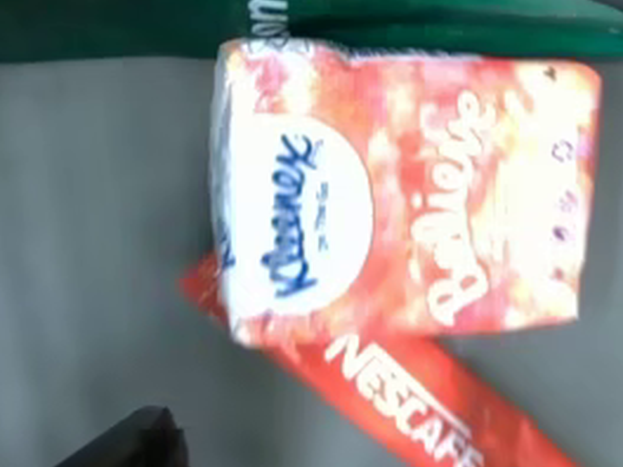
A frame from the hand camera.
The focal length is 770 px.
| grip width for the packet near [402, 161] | 7 cm |
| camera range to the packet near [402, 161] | 14 cm |
